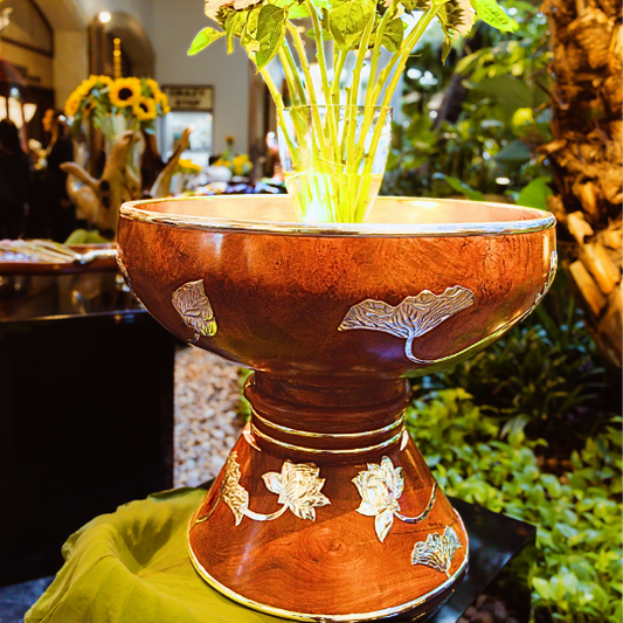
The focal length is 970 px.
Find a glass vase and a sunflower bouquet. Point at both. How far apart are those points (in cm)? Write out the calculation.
Glass vase: at (333, 159), depth: about 120.1 cm
Sunflower bouquet: at (117, 104), depth: about 324.2 cm
Difference across the image: about 84.2 cm
Depth difference = 324.2 - 120.1 = 204.1 cm
Total distance = sqrt(difference across the image^2 + depth difference^2) = sqrt(84.2^2 + 204.1^2) = 220.8 cm
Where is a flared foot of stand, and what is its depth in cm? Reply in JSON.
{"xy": [329, 510], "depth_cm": 111.9}
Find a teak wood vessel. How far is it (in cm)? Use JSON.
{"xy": [332, 382], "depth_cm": 106.6}
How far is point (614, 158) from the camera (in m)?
2.30
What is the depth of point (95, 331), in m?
1.84
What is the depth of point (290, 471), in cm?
113.7
